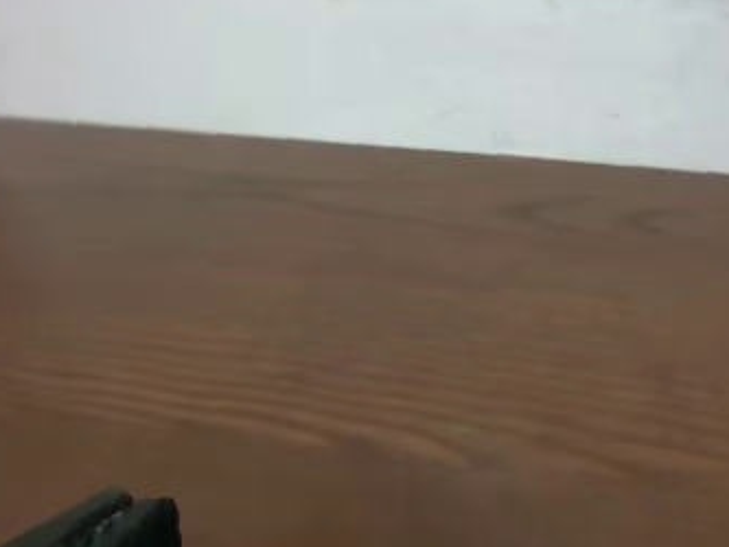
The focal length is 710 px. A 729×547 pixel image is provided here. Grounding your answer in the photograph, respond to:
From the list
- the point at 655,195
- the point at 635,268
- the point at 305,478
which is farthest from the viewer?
the point at 655,195

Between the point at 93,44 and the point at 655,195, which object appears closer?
the point at 655,195

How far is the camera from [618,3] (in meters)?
0.519

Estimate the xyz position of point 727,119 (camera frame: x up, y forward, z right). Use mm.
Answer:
(126, 536, 294)

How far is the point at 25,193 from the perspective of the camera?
1.899ft

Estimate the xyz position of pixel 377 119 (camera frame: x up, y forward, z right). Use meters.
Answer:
(0.132, 0.621, 0.013)

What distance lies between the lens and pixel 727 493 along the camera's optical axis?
28.7 centimetres

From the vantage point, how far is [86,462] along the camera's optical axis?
0.338 meters

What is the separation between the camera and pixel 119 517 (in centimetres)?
9.2

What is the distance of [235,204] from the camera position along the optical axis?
0.549 metres

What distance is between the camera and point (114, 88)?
0.675 m

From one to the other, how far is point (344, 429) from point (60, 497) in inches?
4.68

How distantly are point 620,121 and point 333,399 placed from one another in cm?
35.6

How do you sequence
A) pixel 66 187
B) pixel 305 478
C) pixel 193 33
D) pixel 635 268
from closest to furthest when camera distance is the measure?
pixel 305 478 → pixel 635 268 → pixel 66 187 → pixel 193 33

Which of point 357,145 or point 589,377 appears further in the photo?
point 357,145

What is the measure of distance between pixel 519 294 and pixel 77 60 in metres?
0.461

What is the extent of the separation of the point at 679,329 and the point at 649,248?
9.3cm

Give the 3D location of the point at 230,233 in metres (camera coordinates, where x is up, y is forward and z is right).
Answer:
(0.027, 0.510, -0.088)

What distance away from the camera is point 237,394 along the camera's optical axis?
1.212ft

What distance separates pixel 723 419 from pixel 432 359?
0.152 metres

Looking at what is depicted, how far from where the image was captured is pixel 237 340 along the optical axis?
0.407 metres

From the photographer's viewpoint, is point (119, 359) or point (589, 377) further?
point (119, 359)

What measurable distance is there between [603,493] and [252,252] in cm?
28.2
